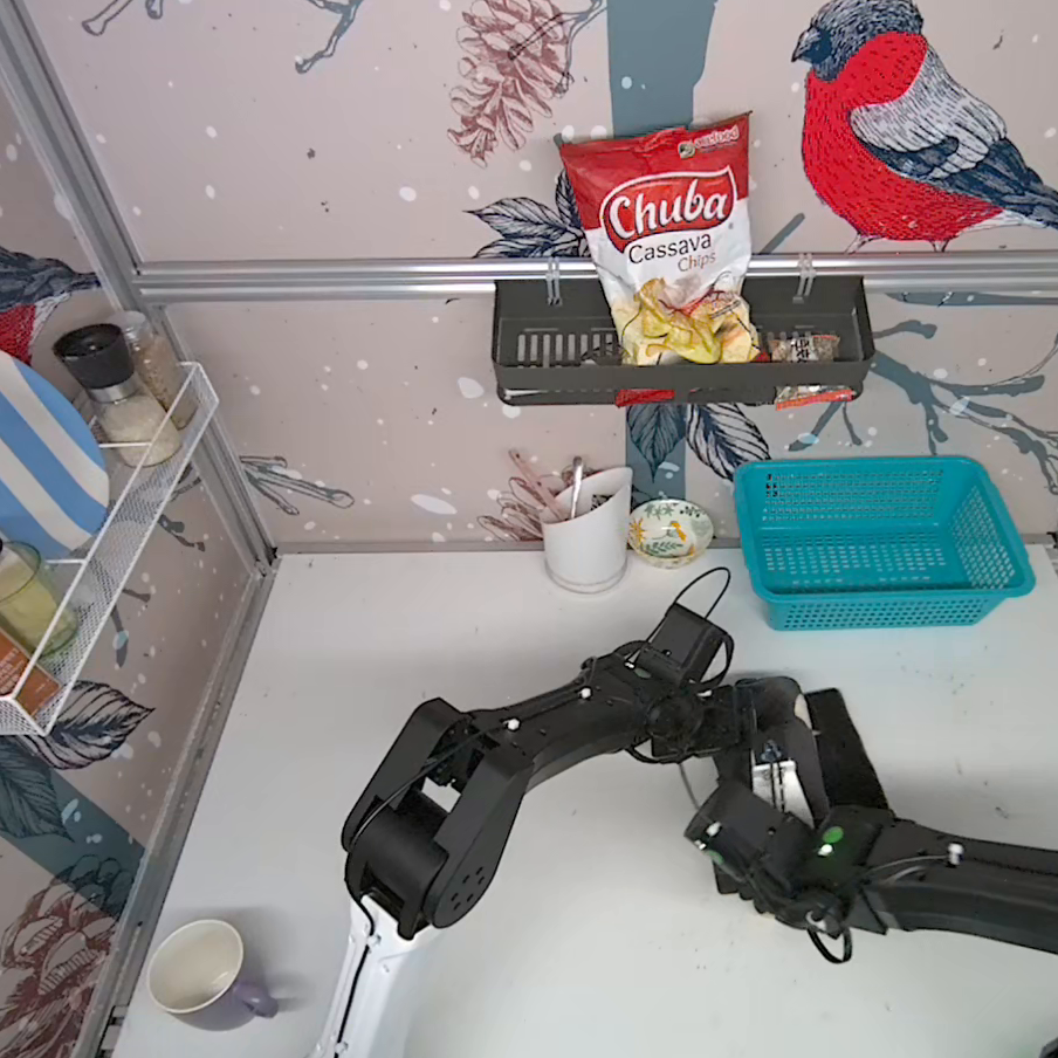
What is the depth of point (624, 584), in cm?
118.0
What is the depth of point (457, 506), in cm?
123.6
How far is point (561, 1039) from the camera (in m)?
0.831
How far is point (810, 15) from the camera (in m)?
0.799
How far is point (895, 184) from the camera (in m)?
0.919
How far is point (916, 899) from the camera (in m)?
0.559
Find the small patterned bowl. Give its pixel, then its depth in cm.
(667, 531), 123.6 cm
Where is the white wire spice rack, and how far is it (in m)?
(13, 661), 0.644 m
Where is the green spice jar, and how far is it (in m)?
(7, 583), 0.658 m
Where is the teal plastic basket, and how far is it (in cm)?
(829, 542), 123.7 cm
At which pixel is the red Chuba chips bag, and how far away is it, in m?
(664, 205), 0.807 m
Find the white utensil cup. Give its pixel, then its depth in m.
(588, 552), 1.130 m
